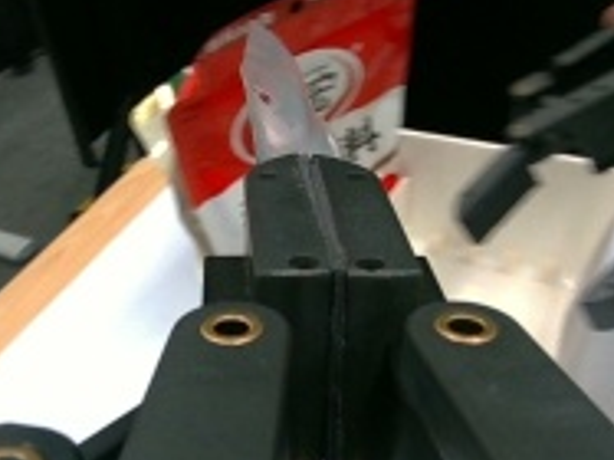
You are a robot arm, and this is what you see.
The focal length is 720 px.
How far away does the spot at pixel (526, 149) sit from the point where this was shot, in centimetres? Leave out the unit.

29.4

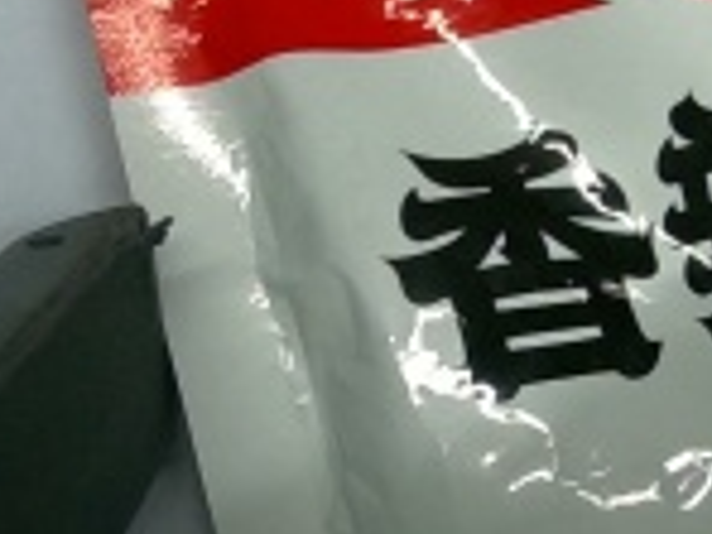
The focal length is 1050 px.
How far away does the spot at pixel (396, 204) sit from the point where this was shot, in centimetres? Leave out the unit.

9.9

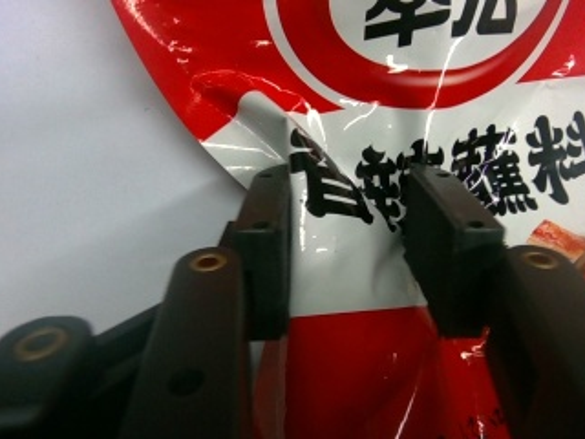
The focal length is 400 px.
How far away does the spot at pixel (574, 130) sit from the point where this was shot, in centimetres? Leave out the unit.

10.0

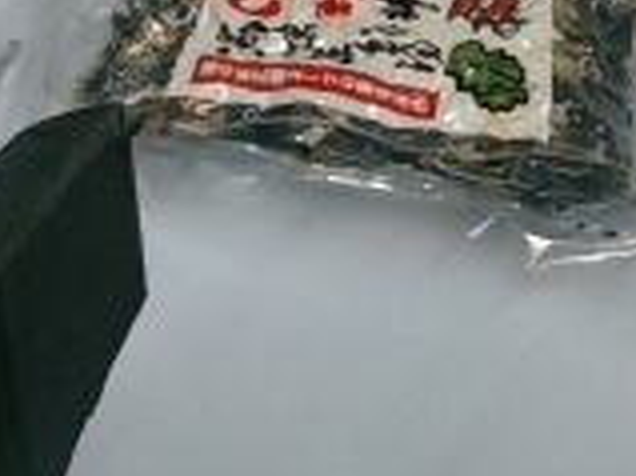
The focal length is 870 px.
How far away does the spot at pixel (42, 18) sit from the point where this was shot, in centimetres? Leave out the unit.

30.5

